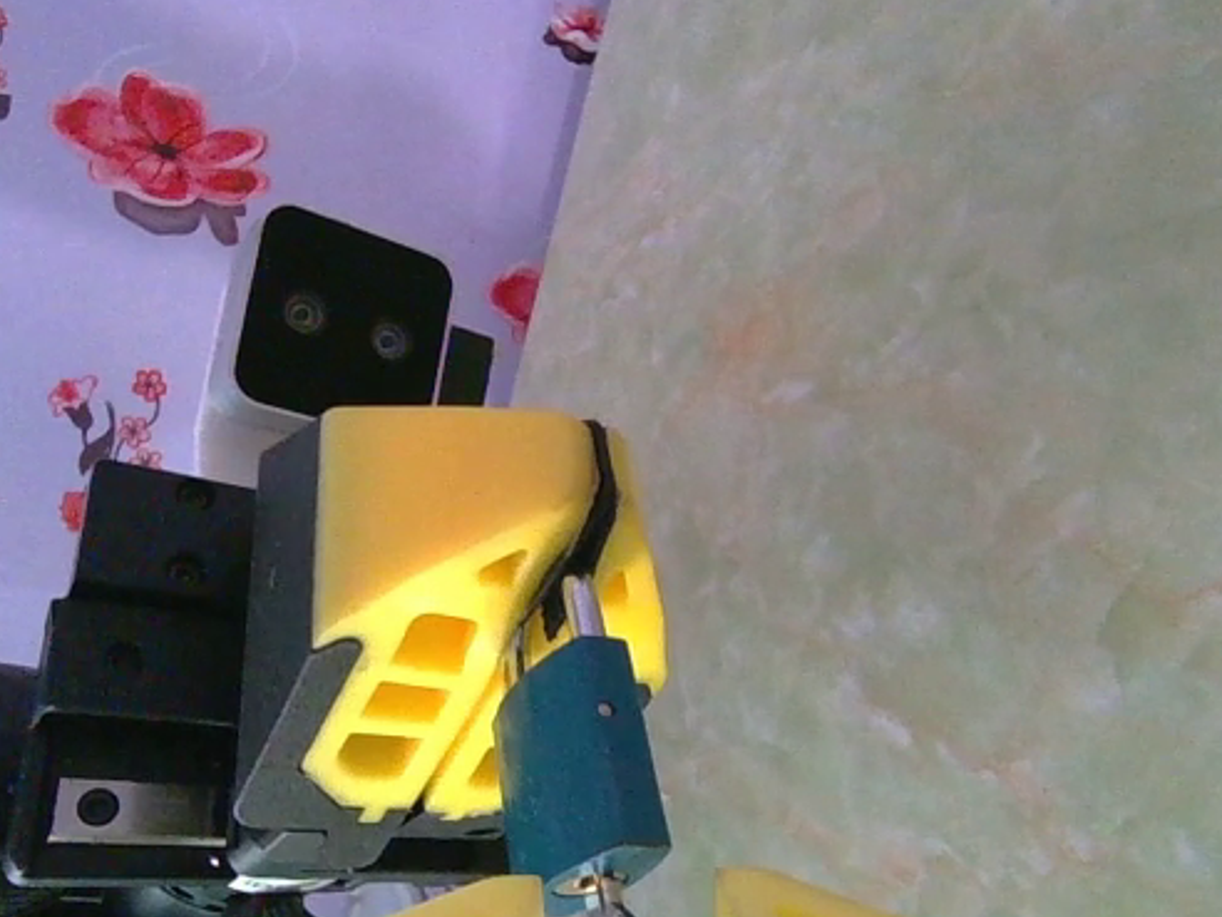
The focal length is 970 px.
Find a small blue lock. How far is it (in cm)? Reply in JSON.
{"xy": [584, 808], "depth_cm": 10.3}
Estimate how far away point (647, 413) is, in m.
0.43
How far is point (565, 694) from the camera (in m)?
0.11
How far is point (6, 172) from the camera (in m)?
0.55
